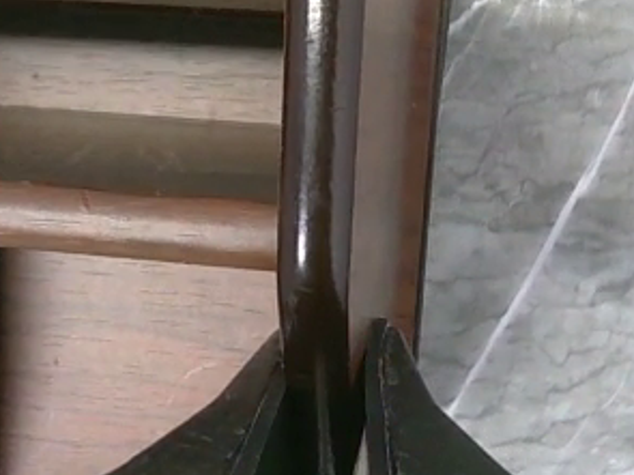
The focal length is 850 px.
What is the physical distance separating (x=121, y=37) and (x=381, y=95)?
7.8 cm

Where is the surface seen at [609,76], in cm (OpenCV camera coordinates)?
(7.7, -4.2, 21.8)

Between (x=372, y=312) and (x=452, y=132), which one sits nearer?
(x=372, y=312)

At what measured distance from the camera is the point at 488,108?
0.225 meters

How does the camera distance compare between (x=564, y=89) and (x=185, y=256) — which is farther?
(x=564, y=89)

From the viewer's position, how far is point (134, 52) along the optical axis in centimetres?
17.0

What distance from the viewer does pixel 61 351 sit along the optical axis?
0.219m

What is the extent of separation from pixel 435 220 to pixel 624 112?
58 millimetres

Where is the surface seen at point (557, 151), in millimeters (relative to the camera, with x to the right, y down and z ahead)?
(65, -23, 224)

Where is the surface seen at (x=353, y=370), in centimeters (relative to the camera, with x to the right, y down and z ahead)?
(0.5, 1.8, 11.6)

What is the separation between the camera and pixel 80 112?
170 mm

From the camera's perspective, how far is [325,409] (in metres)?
0.115

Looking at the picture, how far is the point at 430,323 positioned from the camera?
24.0cm

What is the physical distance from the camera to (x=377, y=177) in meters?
0.116

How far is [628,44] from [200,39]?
114 mm

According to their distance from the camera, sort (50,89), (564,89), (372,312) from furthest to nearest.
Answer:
1. (564,89)
2. (50,89)
3. (372,312)

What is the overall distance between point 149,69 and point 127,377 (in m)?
0.090

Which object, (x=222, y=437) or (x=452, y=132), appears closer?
(x=222, y=437)

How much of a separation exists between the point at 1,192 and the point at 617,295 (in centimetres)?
17.2

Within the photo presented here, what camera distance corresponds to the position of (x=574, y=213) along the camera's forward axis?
8.93 inches

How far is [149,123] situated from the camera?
16.0 centimetres

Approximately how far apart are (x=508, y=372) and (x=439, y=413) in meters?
0.145

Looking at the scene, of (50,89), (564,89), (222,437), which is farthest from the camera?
(564,89)
